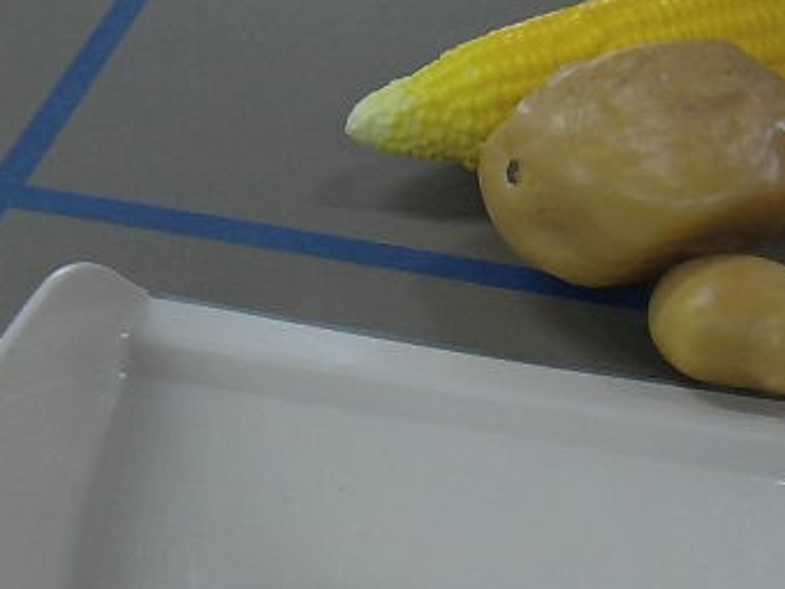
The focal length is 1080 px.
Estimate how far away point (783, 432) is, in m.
0.267
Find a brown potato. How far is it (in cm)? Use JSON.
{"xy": [651, 158], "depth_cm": 26.1}
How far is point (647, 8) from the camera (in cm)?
31.3
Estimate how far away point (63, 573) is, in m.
0.232
